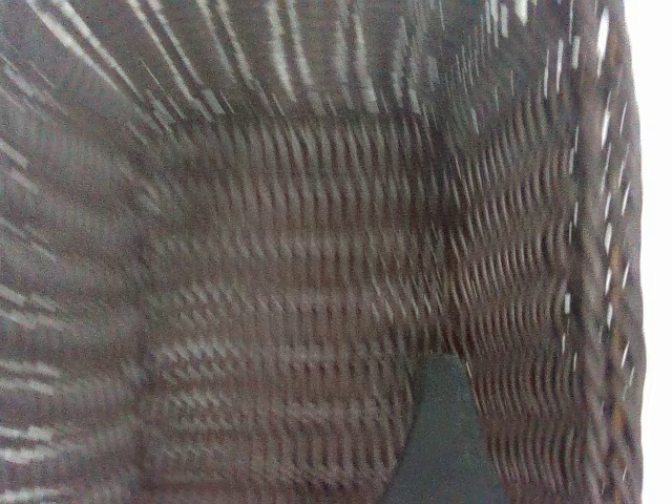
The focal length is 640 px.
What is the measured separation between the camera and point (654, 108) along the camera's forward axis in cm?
30.2
